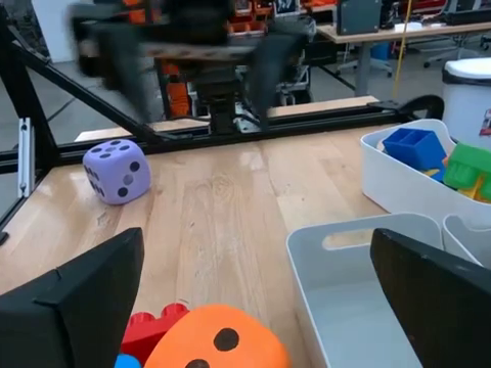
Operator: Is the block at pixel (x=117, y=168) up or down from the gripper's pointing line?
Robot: down
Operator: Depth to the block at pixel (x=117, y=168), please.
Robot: roughly 493 millimeters
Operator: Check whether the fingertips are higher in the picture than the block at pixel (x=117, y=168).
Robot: no
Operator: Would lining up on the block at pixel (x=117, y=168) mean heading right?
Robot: no
